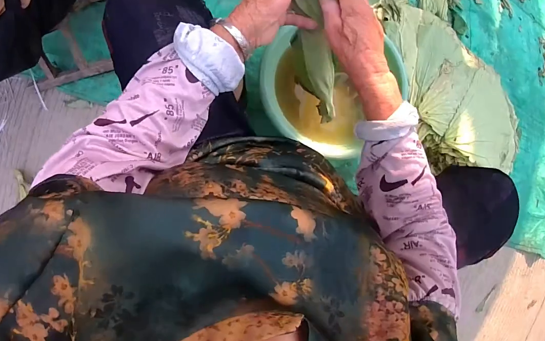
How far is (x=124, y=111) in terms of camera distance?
0.285 m

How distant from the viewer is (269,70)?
2.284 ft

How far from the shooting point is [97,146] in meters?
0.265

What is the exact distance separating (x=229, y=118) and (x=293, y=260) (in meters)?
0.238

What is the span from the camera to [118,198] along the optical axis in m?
0.191

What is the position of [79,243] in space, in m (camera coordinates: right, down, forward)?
(-0.099, 0.041, 0.140)

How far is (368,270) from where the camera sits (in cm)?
23.9

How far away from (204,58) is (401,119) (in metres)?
0.218

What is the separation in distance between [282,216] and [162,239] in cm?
9.3

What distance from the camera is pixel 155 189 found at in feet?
0.901

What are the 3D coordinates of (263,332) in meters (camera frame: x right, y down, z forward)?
(0.000, 0.093, 0.166)

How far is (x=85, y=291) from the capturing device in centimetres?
14.8

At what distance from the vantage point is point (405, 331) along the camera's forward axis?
196mm

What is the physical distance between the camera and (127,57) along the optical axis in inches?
12.97

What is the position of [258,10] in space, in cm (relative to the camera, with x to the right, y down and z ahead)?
(-0.8, -16.9, 30.5)
